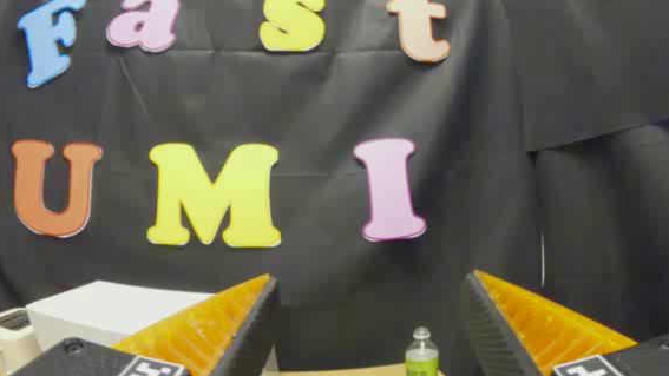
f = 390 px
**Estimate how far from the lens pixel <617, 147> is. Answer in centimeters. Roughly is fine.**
69

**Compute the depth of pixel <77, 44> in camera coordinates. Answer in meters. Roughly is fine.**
0.83

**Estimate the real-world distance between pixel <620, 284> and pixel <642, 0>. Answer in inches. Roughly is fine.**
30

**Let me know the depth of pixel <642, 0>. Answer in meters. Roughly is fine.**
0.53

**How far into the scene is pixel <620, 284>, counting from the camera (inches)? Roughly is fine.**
27

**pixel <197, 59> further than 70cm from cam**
yes

